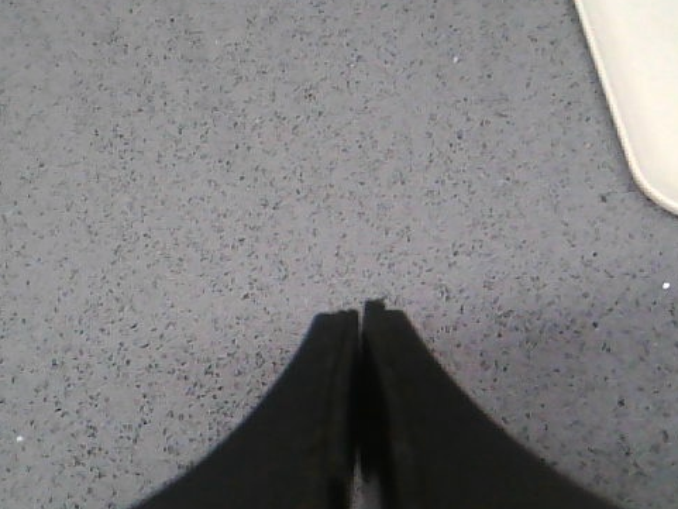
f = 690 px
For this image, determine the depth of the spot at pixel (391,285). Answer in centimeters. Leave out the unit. 32.9
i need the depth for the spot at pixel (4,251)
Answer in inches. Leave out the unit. 15.0
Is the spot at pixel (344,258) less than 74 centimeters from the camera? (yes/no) yes
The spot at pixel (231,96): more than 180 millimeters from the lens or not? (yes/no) yes
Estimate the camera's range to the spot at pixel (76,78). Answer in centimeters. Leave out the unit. 41.6
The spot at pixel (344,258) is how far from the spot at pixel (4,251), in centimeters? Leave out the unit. 18.7
